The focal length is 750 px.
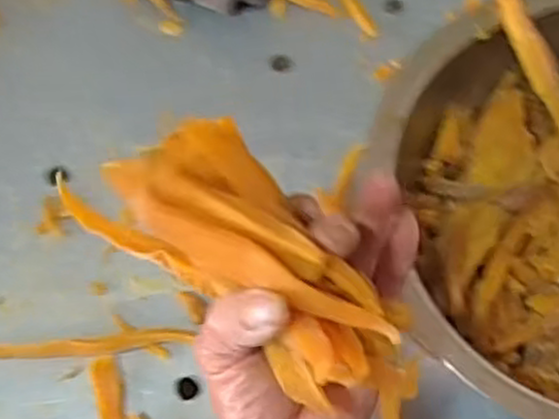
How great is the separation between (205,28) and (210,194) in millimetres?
299

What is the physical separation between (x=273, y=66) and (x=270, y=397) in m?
0.300

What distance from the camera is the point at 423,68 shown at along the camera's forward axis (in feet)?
1.449

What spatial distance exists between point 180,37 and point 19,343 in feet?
0.785

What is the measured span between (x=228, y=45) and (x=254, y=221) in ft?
0.970

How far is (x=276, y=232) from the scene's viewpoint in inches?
11.48

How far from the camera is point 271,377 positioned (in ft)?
1.022

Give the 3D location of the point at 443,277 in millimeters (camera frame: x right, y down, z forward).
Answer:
(94, 39, 414)

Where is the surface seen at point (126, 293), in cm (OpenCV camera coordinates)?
(-9.2, 5.4, 48.1)

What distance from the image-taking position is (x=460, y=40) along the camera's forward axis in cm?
45.0

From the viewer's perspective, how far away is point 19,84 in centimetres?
56.0

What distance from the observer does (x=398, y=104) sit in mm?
437

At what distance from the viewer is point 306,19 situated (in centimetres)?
56.5

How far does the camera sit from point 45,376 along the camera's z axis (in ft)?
1.500

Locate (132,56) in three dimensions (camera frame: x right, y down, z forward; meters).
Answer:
(-0.098, -0.104, 0.560)

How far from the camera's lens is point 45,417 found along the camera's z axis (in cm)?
44.6
